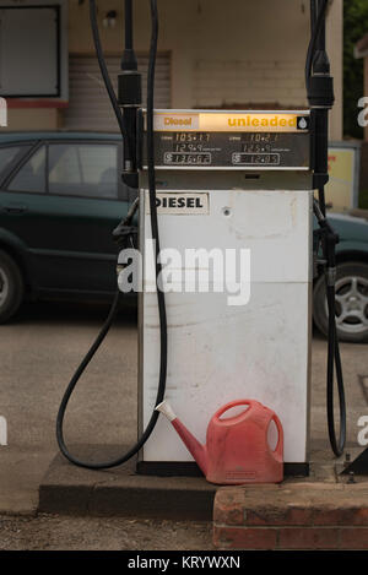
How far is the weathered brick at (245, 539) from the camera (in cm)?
443.8
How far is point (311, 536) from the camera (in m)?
4.430
